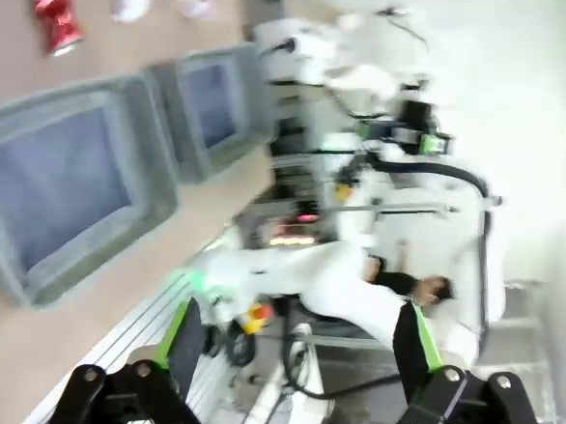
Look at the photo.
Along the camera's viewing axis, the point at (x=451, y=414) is 9 cm out.
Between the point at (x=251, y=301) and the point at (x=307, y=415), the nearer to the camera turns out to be the point at (x=251, y=301).
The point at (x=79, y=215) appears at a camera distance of 43 cm.
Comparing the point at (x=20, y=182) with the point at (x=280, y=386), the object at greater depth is the point at (x=280, y=386).
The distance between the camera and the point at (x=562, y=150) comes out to 249 cm.
